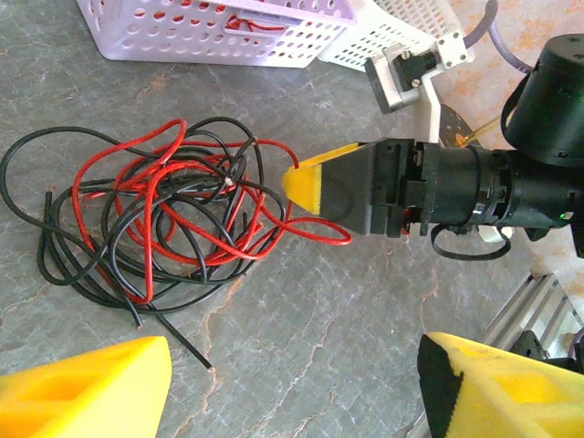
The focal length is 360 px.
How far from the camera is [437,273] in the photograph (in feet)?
1.40

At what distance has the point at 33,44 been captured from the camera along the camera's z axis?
247 mm

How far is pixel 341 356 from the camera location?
0.975 ft

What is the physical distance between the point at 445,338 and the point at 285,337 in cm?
20.4

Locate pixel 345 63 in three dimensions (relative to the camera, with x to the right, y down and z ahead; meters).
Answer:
(0.076, -0.205, 0.469)

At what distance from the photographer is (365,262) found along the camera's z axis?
1.182ft

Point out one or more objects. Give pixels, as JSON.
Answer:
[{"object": "cables", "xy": [165, 220]}]

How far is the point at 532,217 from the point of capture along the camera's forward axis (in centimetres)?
24.1

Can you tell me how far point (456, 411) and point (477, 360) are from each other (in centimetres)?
1.1

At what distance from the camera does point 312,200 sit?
9.43 inches

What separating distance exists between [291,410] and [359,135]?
1.048ft

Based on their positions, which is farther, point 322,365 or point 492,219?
point 322,365

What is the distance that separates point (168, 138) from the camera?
28.2cm

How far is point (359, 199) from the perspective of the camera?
0.23 metres

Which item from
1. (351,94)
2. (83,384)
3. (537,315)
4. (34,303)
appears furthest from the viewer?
(537,315)

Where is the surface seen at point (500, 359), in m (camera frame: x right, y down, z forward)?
(0.044, 0.029, 0.073)

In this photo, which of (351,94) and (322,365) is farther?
(351,94)

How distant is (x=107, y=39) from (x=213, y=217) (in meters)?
0.16
